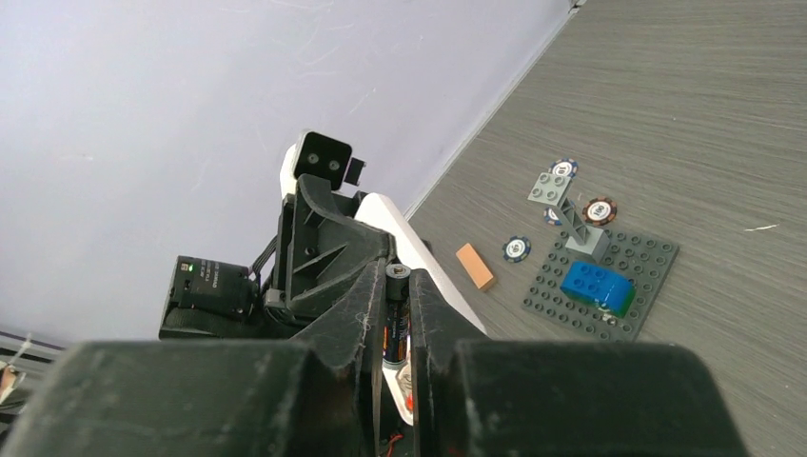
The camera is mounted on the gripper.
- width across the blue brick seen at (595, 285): 40 millimetres
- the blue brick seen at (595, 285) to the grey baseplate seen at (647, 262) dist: 72 millimetres
